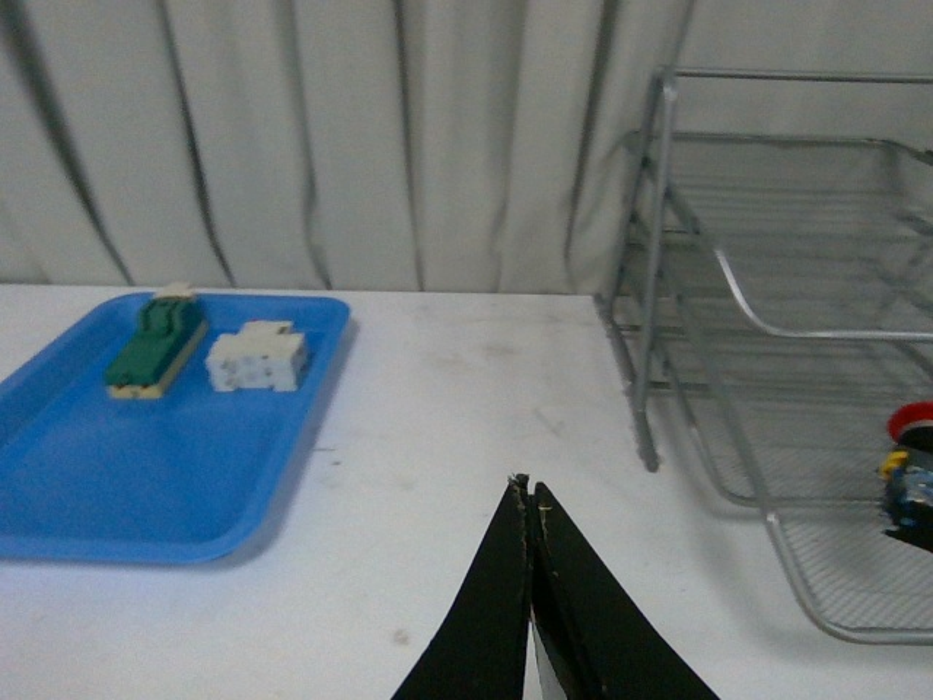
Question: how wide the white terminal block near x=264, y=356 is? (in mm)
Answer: roughly 82 millimeters

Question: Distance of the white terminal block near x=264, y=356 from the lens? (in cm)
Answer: It's 49.8 centimeters away.

